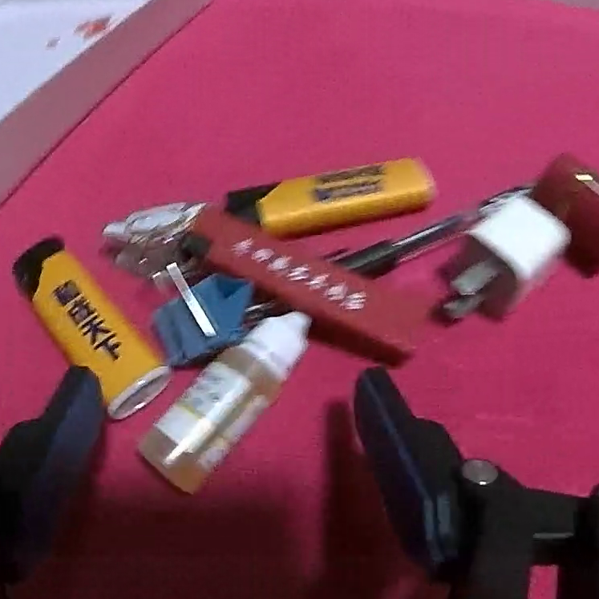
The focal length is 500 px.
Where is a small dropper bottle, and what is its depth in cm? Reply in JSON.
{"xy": [223, 400], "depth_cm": 12.5}
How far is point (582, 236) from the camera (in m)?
0.15
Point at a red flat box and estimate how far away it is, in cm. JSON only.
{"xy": [297, 287], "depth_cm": 14.4}
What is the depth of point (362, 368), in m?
0.14
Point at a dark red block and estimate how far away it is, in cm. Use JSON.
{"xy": [585, 200], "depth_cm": 14.3}
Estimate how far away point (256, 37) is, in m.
0.30
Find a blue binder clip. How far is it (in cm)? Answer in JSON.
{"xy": [203, 316], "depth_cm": 14.6}
